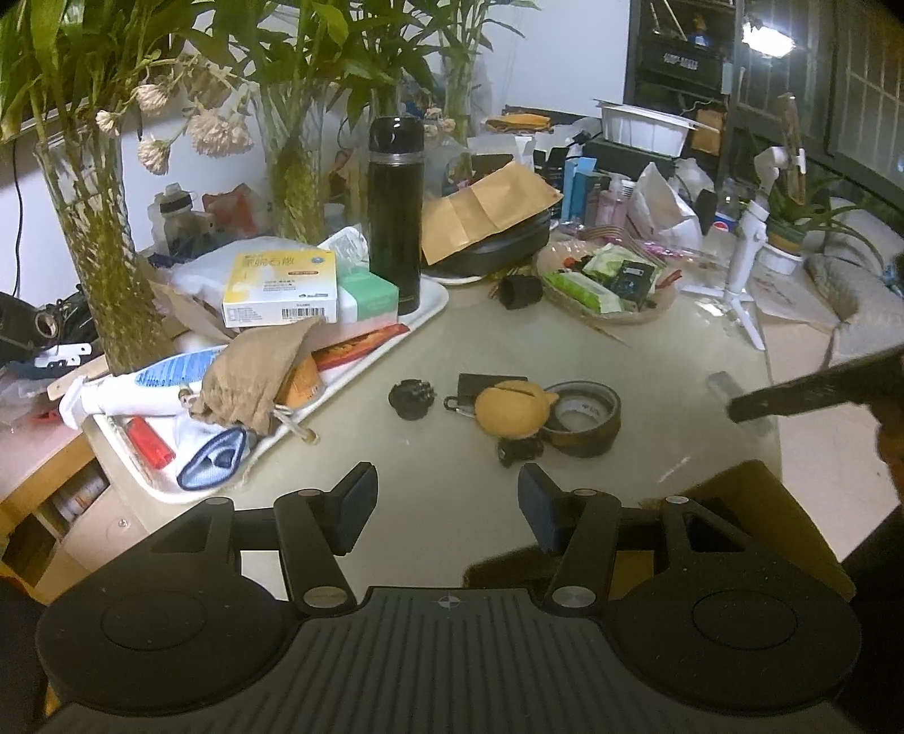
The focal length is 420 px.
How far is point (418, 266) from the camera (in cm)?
49.9
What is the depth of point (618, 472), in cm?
33.8
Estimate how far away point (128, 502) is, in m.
0.28
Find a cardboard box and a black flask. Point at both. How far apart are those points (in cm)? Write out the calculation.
Cardboard box: at (274, 286), depth ≈ 36.9 cm
Black flask: at (396, 139), depth ≈ 39.0 cm
Difference across the image ≈ 19.8 cm
Depth difference = 39.0 - 36.9 = 2.1 cm
Straight-line distance = √(difference across the image² + depth difference²) = √(19.8² + 2.1²) = 19.9 cm
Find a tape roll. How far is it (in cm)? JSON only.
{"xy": [582, 427], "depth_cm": 36.8}
